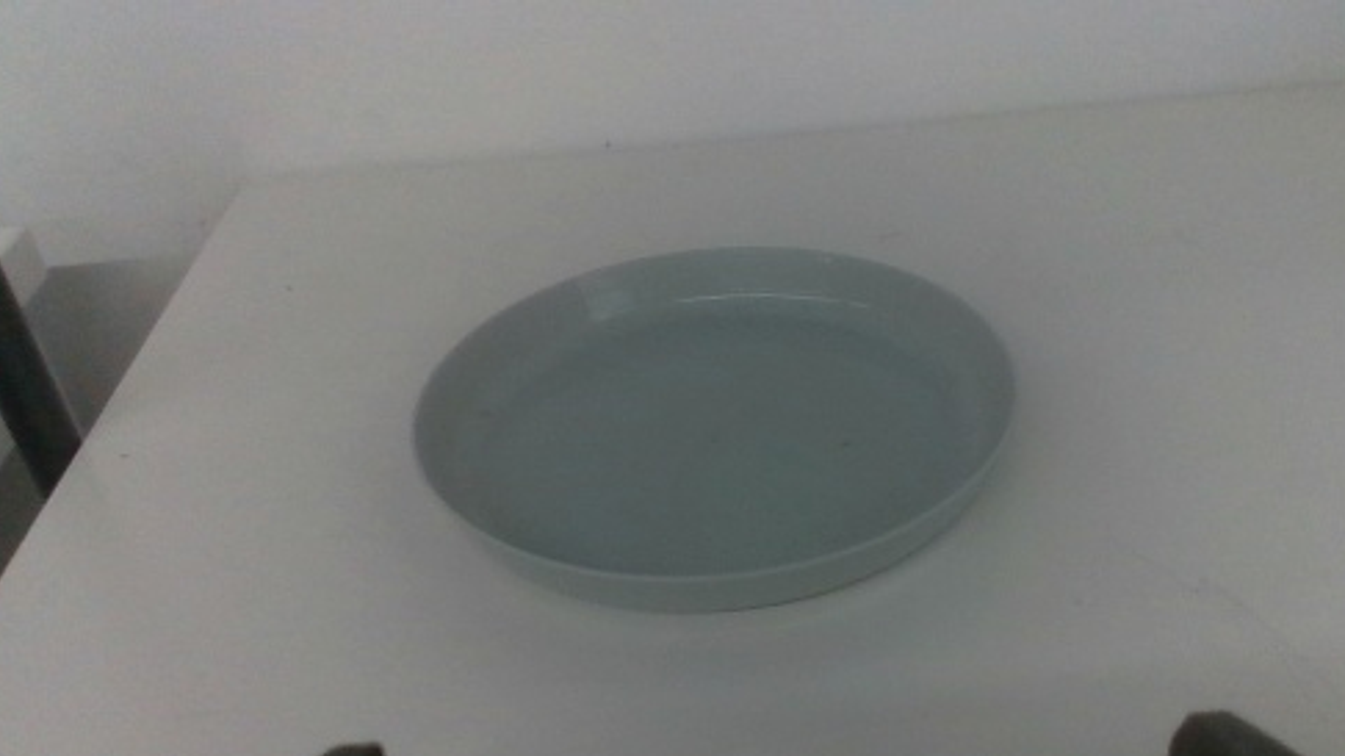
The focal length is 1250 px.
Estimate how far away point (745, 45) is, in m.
0.58
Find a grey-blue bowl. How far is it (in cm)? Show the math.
Position in the image: (715, 425)
Edge pixels: (416, 430), (1005, 430)
Size in the image = 1005 - 416 = 589 px
Real size ~ 18.2 cm
Distance = focal length * real size / size in the image = 1250 * 18.2 / 589 = 38.6 cm
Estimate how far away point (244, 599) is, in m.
0.35
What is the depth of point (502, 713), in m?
0.31
